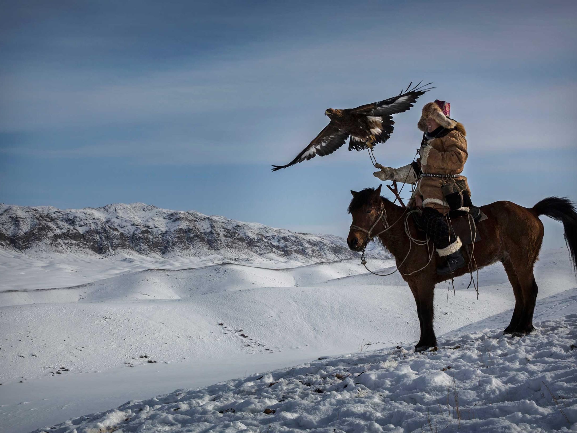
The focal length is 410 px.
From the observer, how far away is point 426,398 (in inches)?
165

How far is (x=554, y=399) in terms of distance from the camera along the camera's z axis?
371 centimetres

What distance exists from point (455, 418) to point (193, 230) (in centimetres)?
7747

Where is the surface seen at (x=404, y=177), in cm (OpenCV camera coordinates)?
(184, -62, 655)

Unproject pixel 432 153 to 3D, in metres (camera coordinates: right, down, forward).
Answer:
(2.15, -0.94, 6.18)

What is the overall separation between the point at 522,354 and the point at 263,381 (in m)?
3.42

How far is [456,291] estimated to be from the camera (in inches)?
776

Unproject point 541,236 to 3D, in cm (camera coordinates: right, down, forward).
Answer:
(405, 32, 656)

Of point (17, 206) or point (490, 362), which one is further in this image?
point (17, 206)

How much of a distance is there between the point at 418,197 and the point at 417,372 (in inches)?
104

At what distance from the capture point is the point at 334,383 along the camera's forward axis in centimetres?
516

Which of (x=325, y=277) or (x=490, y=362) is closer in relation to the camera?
(x=490, y=362)

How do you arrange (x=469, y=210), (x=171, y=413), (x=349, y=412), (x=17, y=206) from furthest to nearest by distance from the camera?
(x=17, y=206)
(x=469, y=210)
(x=171, y=413)
(x=349, y=412)

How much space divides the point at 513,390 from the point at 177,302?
1541 centimetres

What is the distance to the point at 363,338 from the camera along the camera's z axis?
1478 centimetres

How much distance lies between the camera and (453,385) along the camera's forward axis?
441 cm

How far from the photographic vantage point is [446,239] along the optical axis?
6.01m

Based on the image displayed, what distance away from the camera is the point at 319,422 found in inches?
162

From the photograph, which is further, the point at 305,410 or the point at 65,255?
the point at 65,255

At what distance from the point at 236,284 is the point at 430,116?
2176 centimetres

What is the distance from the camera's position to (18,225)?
69.9m

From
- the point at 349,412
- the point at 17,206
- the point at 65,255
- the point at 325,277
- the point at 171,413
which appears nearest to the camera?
the point at 349,412

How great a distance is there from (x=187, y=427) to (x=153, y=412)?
0.88 m
